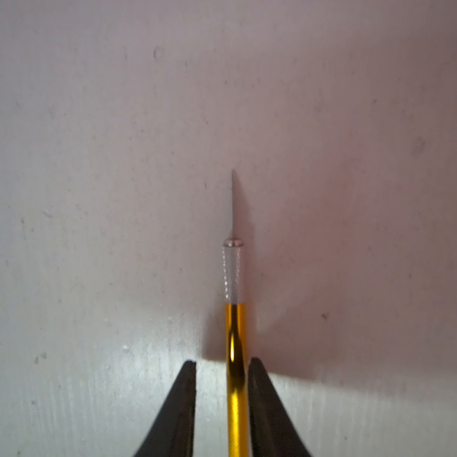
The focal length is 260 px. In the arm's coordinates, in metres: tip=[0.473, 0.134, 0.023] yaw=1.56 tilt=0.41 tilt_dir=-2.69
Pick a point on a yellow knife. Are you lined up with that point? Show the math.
Yellow knife: at (235, 328)
Where the gripper would land: (228, 365)
Error right in the image ≈ 0.003 m
Error up in the image ≈ 0.014 m
Image right, in the arm's axes = (cos(yaw), sin(yaw)) = (cos(1.56), sin(1.56)) = (0.011, 1.000)
Image up, in the arm's axes = (-sin(yaw), cos(yaw)) = (-1.000, 0.011)
Move = error right × image right + error up × image up = 0.003 × (0.011, 1.000) + 0.014 × (-1.000, 0.011) = (-0.014, 0.003) m
New position = tip + move = (0.473, 0.134) + (-0.014, 0.003) = (0.459, 0.137) m
Distance to move = √((-0.014)² + 0.003²) = 0.014 m
Lined up (within 0.02 m)? 0.014 < 0.02, so yes
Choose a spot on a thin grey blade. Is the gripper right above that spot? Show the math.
Thin grey blade: at (233, 202)
Where the gripper would land: (228, 365)
Error right in the image ≈ 0.001 m
Error up in the image ≈ 0.060 m
Image right, in the arm's axes = (cos(yaw), sin(yaw)) = (cos(1.56), sin(1.56)) = (0.011, 1.000)
Image up, in the arm's axes = (-sin(yaw), cos(yaw)) = (-1.000, 0.011)
Move = error right × image right + error up × image up = 0.001 × (0.011, 1.000) + 0.060 × (-1.000, 0.011) = (-0.060, 0.002) m
New position = tip + move = (0.473, 0.134) + (-0.060, 0.002) = (0.413, 0.136) m
Distance to move = √((-0.060)² + 0.002²) = 0.060 m
Lined up (within 0.02 m)? 0.060 ≥ 0.02, so no
